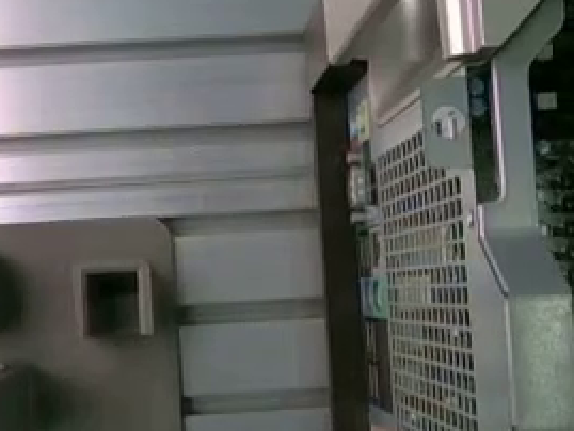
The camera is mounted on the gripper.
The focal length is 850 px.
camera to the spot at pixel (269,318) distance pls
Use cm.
Around 37.7cm.
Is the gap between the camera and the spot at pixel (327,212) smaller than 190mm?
No.
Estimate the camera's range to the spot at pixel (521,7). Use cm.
Around 22.6cm.
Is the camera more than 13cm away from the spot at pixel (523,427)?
Yes.
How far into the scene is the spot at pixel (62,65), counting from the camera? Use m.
Around 0.374m.
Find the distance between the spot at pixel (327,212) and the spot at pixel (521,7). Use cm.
Around 15.4cm.
